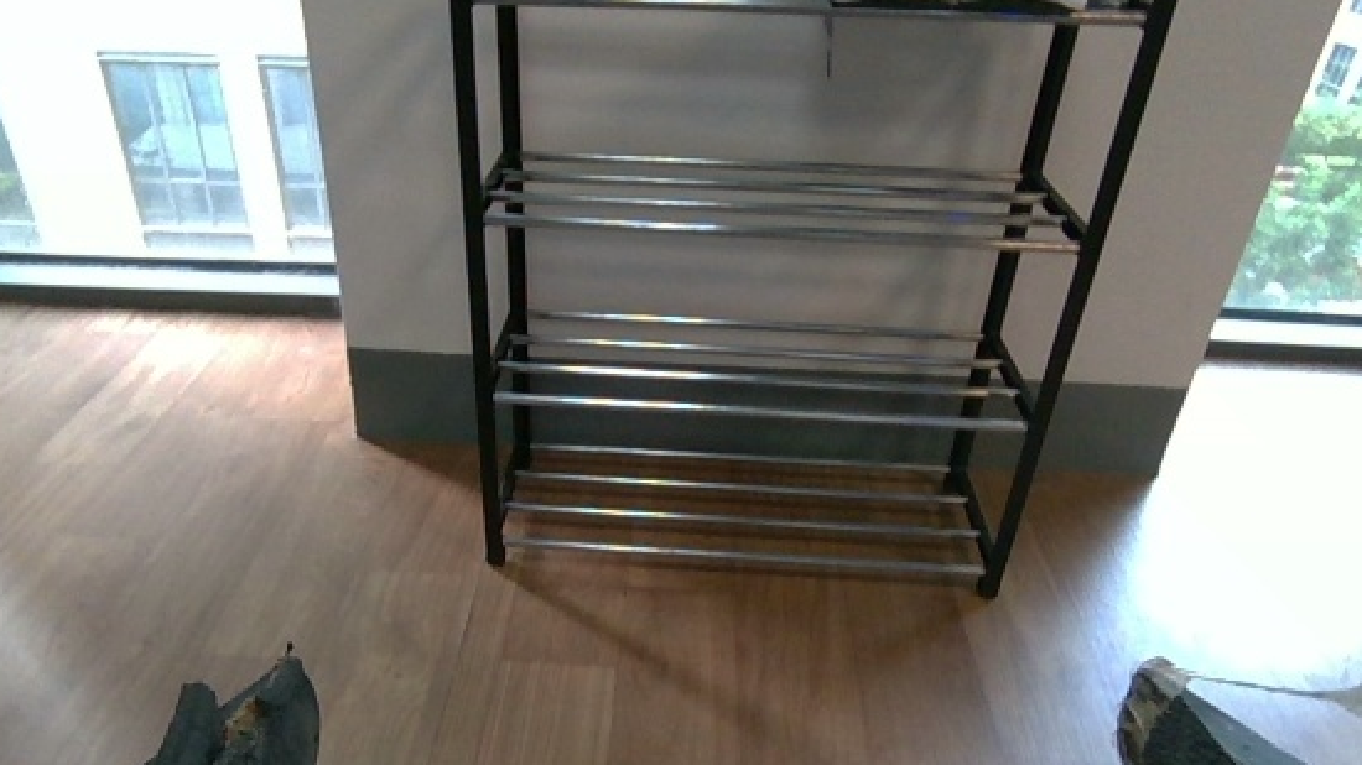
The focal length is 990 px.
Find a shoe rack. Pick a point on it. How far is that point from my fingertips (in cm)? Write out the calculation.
Where the fingertips would meet: at (707, 695), depth ≈ 10.2 cm
Shoe rack: at (895, 511), depth ≈ 103.0 cm
Forward = object depth - fingertip depth = 103.0 - 10.2 = 92.8 cm
Right of the fingertips ≈ 27.7 cm
Down from the fingertips ≈ 0.4 cm
Distance = √(forward² + right² + down²) = √(92.8² + 27.7² + 0.4²) = 96.8 cm
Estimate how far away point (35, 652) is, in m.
0.845
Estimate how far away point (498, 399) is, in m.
0.905
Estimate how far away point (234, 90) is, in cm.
145.5
